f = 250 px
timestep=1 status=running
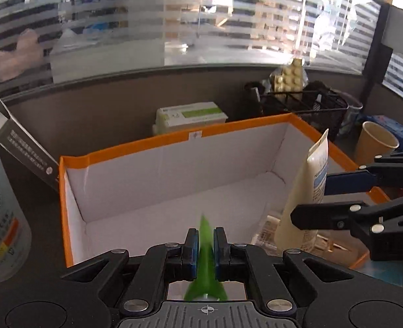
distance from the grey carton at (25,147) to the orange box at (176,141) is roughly 16.9 cm
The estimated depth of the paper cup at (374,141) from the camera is 32.9 cm.
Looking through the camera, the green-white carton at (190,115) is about 35.6 cm away.
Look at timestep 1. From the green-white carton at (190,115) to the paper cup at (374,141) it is 30.2 cm.
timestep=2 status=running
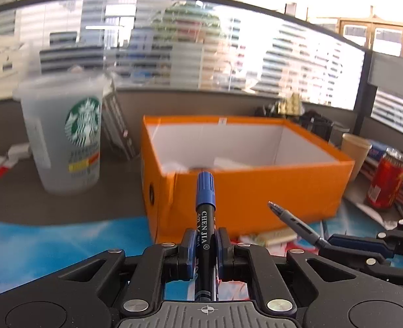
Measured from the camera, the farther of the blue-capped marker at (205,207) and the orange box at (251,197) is the orange box.
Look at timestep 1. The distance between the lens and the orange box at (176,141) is 25.7 cm.
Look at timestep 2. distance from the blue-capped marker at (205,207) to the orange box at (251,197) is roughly 14.8 cm
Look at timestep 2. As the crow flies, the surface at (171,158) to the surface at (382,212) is 43.2 cm.
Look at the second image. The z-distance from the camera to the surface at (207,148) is 45.6 cm.
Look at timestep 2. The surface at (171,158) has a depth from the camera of 44.3 cm.
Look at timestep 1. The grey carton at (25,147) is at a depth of 21.5 cm.
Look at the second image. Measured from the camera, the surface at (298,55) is 55.7 cm away.
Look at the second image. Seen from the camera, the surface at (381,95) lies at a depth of 60.7 cm.
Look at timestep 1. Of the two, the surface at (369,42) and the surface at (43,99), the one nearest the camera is the surface at (43,99).
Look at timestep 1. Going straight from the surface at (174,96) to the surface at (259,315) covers 34.3 cm.
